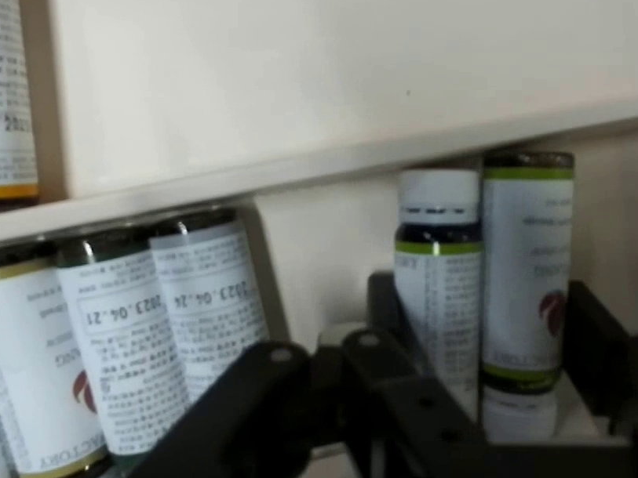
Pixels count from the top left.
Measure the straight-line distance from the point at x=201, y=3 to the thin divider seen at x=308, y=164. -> Best guess: 5.5 cm.
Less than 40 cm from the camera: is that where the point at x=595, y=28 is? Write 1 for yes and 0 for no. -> 1
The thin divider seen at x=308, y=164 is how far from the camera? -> It's about 14.0 cm away.
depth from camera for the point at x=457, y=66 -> Looks like 15.7 cm.
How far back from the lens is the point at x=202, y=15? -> Around 15.7 cm.
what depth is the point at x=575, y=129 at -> Roughly 14.0 cm from the viewpoint.
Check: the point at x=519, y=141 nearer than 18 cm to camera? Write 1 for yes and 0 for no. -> 1
